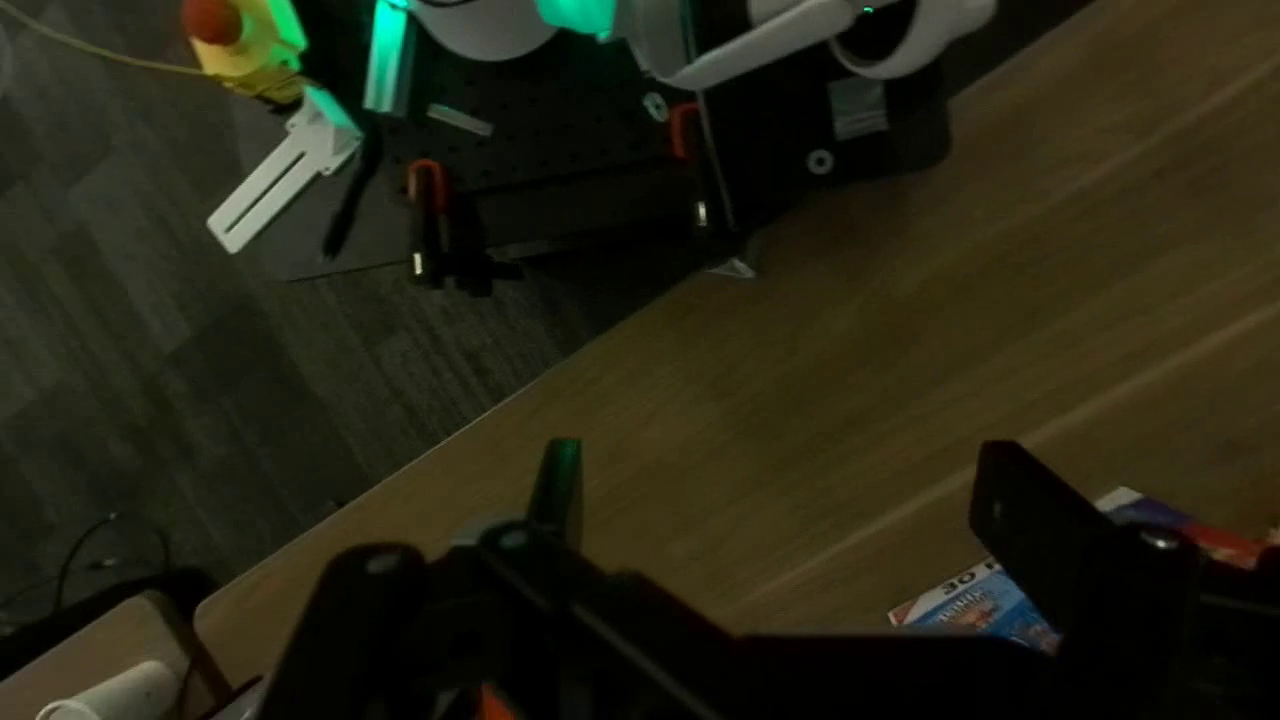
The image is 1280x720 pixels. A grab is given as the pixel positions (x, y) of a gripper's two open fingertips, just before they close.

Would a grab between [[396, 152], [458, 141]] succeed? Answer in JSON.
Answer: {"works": false, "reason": "misses"}

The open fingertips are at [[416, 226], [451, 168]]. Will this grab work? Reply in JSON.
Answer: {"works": false, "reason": "slips"}

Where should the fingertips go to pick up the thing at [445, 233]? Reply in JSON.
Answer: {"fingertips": [[399, 228], [469, 220]]}

